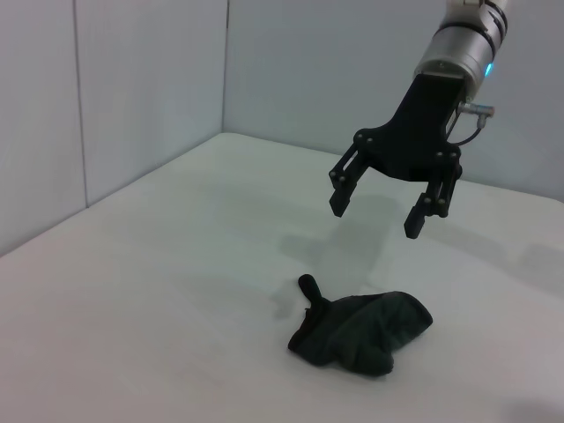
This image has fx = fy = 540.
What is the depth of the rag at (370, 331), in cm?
48.6
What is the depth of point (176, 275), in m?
0.554
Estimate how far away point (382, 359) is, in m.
0.445
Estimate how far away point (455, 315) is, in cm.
54.3
